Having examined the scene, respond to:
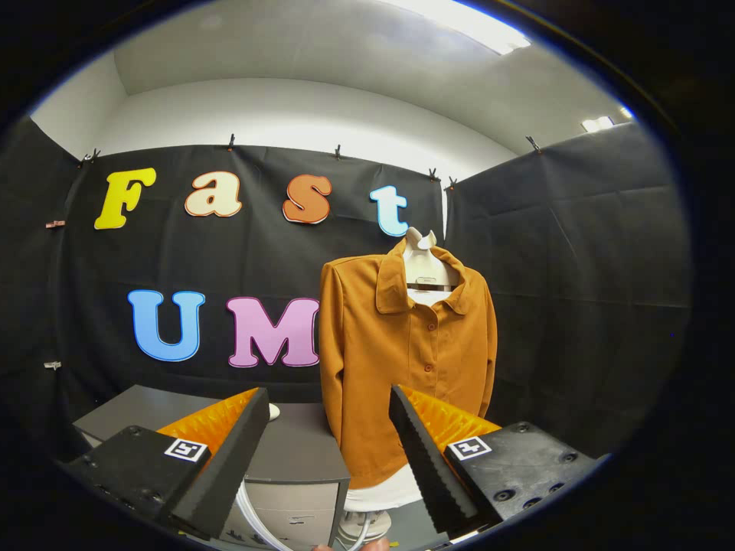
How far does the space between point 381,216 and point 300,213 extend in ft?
1.248

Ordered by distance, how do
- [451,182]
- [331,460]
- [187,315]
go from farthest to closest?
[451,182] > [187,315] > [331,460]

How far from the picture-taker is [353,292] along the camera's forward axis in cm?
47.0

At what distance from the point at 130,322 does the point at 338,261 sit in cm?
86.8

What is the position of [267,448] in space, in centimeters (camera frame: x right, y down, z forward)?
(-16.8, 36.4, 32.4)

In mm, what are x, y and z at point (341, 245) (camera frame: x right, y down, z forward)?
(-106, -146, 1044)

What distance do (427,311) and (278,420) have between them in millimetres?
421

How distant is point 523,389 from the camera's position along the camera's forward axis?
72.2 centimetres

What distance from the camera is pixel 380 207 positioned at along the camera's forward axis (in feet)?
3.774

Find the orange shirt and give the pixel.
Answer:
[406, 359]

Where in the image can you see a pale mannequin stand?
[423, 263]

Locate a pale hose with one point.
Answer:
(249,516)

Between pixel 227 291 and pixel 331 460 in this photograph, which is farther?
pixel 227 291

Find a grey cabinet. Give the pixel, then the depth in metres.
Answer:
(295,458), 0.307 metres

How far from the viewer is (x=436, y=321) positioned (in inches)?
19.56

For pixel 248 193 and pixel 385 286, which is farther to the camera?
pixel 248 193

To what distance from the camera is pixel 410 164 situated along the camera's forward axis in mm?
1320

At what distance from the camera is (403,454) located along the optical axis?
415 millimetres

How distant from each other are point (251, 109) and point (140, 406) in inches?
60.29

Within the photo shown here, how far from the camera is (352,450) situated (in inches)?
15.16

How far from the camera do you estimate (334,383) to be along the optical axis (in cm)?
41.5
